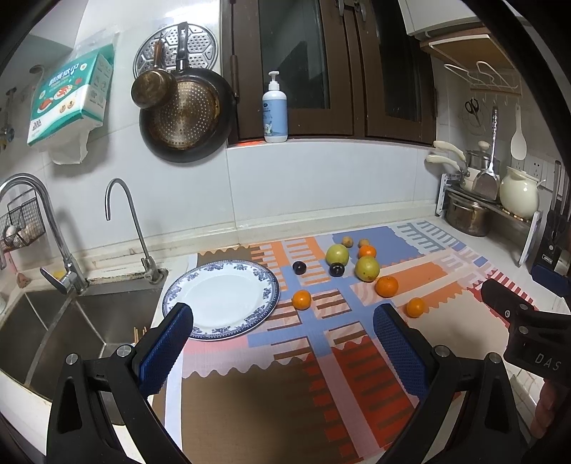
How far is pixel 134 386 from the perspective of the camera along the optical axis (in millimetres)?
45

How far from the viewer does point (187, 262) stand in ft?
1.627

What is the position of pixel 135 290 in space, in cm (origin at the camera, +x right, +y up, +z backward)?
(-34.8, -11.2, -42.5)

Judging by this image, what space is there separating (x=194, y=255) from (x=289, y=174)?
0.310m

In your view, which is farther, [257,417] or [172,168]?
[172,168]

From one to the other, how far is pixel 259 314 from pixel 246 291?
73 millimetres

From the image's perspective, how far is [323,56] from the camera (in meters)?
0.453

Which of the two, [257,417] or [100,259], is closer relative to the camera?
[257,417]

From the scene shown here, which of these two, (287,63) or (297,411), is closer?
(297,411)

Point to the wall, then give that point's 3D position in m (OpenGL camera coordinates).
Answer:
(178,187), at (-0.247, 0.130, -0.470)

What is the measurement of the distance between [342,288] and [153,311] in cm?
42.4

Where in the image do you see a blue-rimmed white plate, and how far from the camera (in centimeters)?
(221,298), 37.4 centimeters

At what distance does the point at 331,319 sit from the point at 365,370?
10.4cm

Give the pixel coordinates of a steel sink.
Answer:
(54, 332)

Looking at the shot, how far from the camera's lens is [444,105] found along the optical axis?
0.520m

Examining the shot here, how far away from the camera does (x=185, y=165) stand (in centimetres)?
45.1

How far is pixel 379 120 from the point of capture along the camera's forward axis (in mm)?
560

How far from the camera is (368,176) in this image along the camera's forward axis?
0.570m

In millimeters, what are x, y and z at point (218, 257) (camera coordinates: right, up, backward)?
(-151, -35, -499)

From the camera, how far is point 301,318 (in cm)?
32.8
